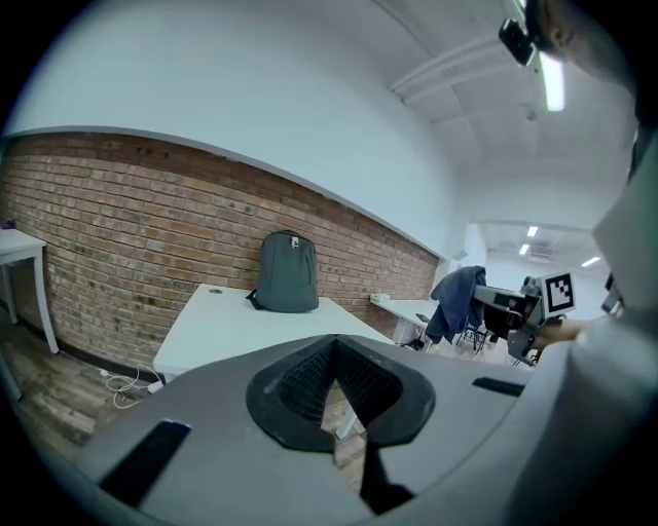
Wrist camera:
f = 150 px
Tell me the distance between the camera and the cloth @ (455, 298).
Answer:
239 millimeters
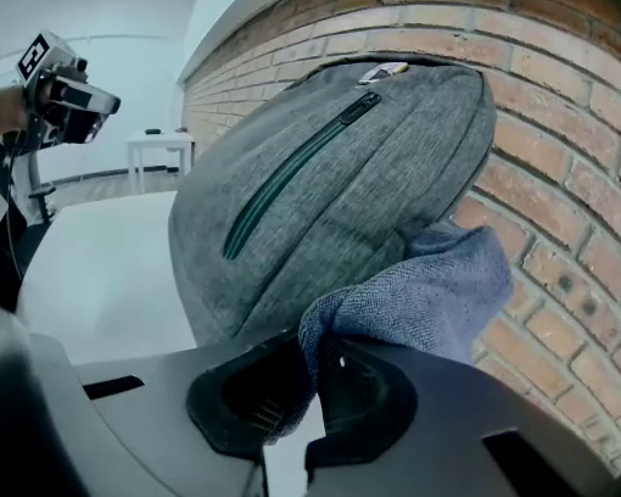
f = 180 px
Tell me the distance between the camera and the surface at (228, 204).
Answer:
114 millimeters
